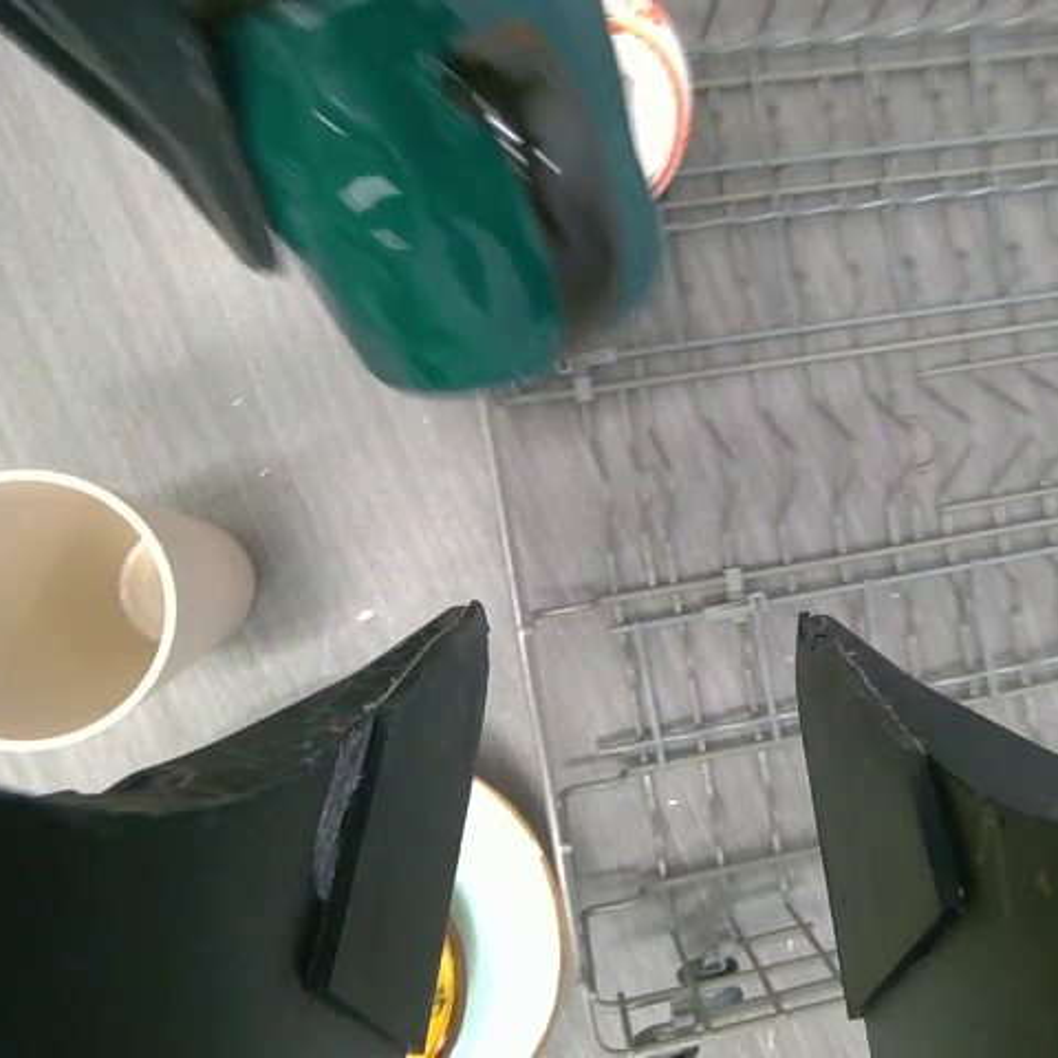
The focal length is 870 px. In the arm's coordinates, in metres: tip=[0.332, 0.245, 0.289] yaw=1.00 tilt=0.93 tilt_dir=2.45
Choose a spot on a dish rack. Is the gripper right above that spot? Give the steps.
Dish rack: pixel (953, 395)
Where the gripper would land: (557, 587)
Gap right in the image ≈ 0.202 m
Gap up in the image ≈ 0.100 m
Image right, in the arm's axes = (cos(yaw), sin(yaw)) = (cos(1.00), sin(1.00)) = (0.540, 0.841)
Image up, in the arm's axes = (-sin(yaw), cos(yaw)) = (-0.841, 0.540)
Move = gap right × image right + gap up × image up = 0.202 × (0.540, 0.841) + 0.100 × (-0.841, 0.540) = (0.025, 0.224) m
Goal = tip + move = (0.332, 0.245) + (0.025, 0.224) = (0.357, 0.469) m
Length of the move = √(0.025² + 0.224²) = 0.225 m
Lined up (within 0.02 m)? 0.225 ≥ 0.02, so no
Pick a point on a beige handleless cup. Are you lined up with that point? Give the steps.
Beige handleless cup: pixel (87, 594)
Where the gripper would land: (557, 587)
Gap right in the image ≈ -0.202 m
Gap up in the image ≈ -0.004 m
Image right, in the arm's axes = (cos(yaw), sin(yaw)) = (cos(1.00), sin(1.00)) = (0.540, 0.841)
Image up, in the arm's axes = (-sin(yaw), cos(yaw)) = (-0.841, 0.540)
Move = gap right × image right + gap up × image up = -0.202 × (0.540, 0.841) + (-0.004) × (-0.841, 0.540) = (-0.106, -0.172) m
Goal = tip + move = (0.332, 0.245) + (-0.106, -0.172) = (0.226, 0.073) m
Length of the move = √((-0.106)² + (-0.172)²) = 0.202 m
Lined up (within 0.02 m)? 0.202 ≥ 0.02, so no
